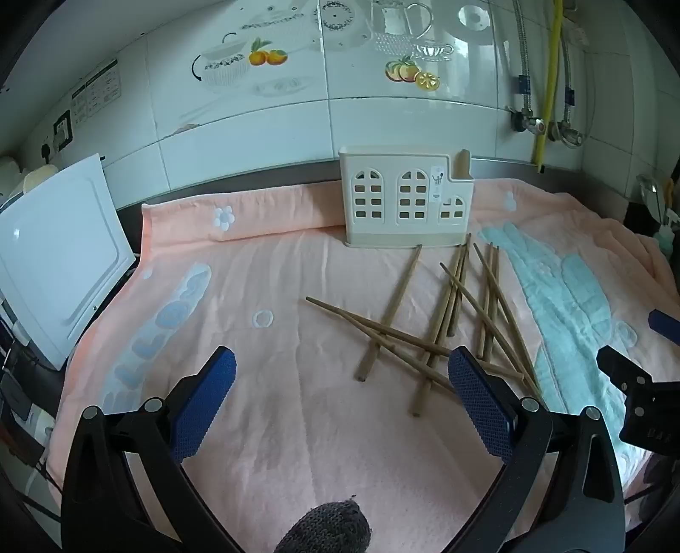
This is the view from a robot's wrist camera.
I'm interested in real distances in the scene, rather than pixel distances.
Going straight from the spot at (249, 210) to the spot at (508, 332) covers 426 millimeters.
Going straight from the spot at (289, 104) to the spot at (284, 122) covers 33 millimeters.
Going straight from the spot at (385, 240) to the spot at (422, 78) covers 303 millimeters.
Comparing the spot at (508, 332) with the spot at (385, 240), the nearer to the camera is the spot at (508, 332).
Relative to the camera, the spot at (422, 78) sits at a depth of 345 millimeters.
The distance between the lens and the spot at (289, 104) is 366 millimeters.
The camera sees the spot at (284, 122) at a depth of 382 millimeters.
